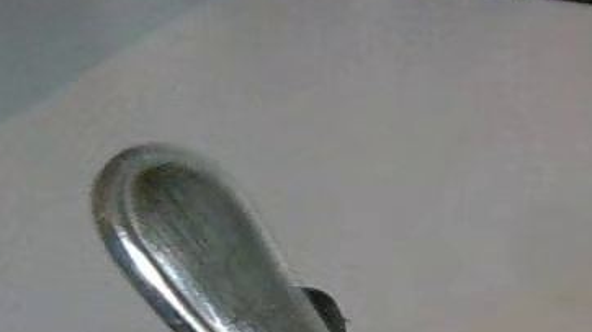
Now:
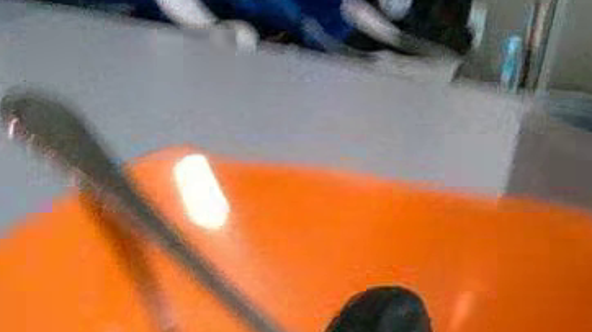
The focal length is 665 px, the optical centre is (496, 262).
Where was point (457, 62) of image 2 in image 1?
out of view
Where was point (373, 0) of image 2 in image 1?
out of view
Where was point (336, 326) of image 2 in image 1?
on the gripper
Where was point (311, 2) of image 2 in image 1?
out of view
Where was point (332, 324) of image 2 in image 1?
on the gripper
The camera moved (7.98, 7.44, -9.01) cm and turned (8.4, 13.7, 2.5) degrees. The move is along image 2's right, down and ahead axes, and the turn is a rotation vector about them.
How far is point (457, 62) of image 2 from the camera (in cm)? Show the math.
In image 1: out of view, so can't triangulate
Estimated depth: about 79.9 cm
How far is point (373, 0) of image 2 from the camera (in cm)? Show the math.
In image 1: out of view, so can't triangulate
Estimated depth: about 94.5 cm
